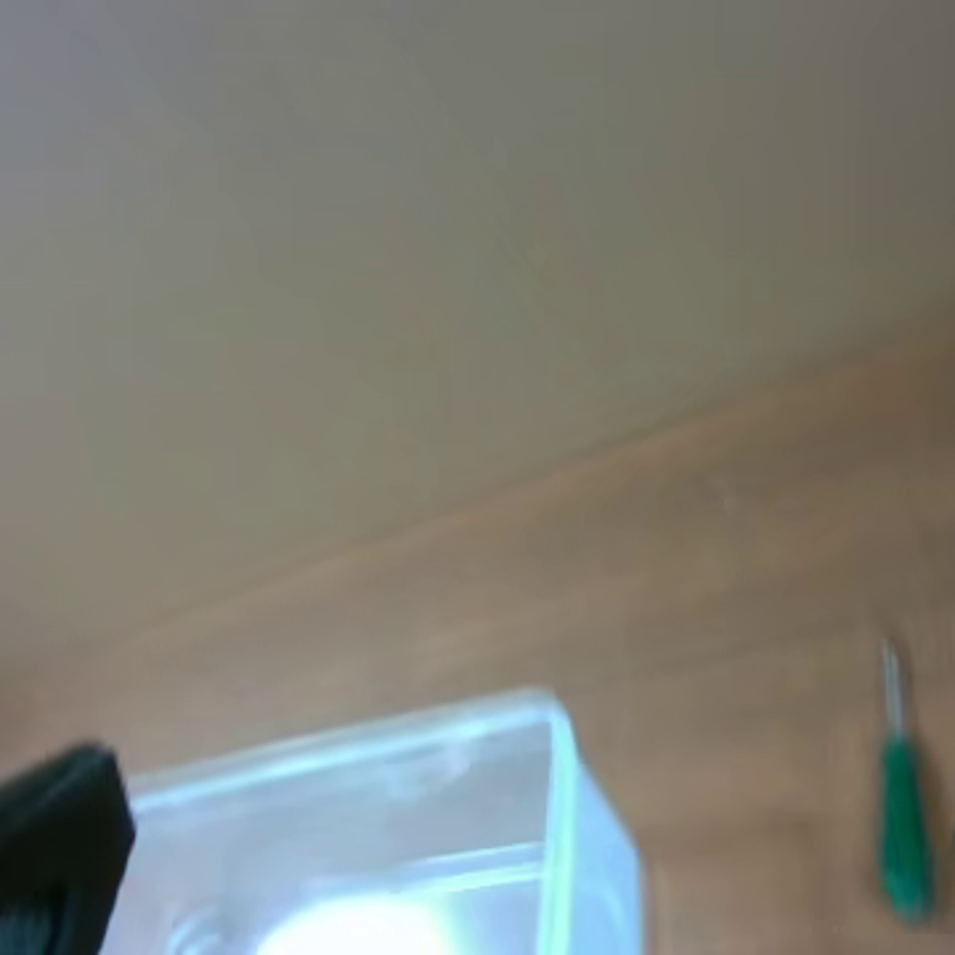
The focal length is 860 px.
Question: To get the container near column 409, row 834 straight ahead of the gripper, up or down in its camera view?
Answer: down

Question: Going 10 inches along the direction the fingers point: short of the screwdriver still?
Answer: no

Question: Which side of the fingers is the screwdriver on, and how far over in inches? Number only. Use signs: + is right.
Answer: +5.2

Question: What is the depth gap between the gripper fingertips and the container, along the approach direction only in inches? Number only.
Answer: 9.0

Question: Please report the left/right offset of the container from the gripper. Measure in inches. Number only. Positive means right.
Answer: -2.6

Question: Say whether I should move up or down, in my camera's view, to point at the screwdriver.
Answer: down

